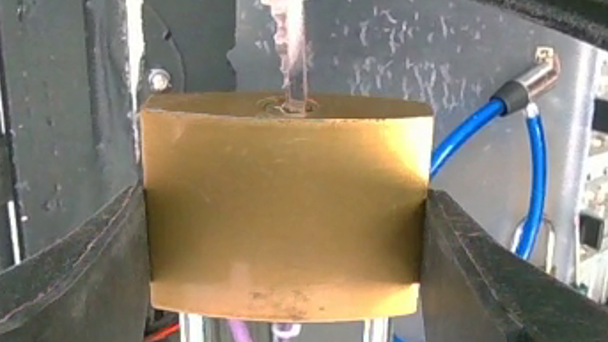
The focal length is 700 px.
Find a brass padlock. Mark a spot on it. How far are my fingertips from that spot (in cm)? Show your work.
Where the fingertips would meet: at (292, 207), depth ≈ 14.9 cm
Brass padlock: at (284, 217), depth ≈ 13.1 cm
Forward = object depth - fingertip depth = 13.1 - 14.9 = -1.8 cm
Right of the fingertips ≈ -0.1 cm
Down from the fingertips ≈ 0.0 cm
Distance = sqrt(forward^2 + right^2 + down^2) = sqrt((-1.8)^2 + (-0.1)^2 + 0.0^2) = 1.8 cm
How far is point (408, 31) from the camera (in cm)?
47.1
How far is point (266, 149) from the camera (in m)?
0.129
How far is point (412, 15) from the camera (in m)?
0.470
